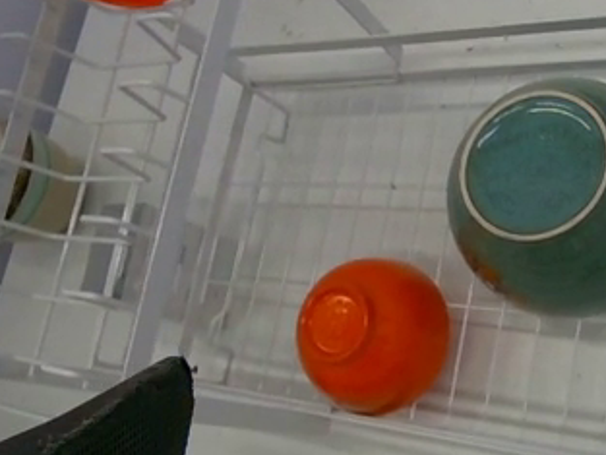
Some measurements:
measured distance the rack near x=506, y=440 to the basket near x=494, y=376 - 44 mm
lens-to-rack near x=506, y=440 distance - 489 mm
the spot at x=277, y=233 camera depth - 661 mm
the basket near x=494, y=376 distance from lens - 508 mm
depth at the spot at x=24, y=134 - 495 mm
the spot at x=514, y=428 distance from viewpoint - 492 mm
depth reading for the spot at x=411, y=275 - 501 mm
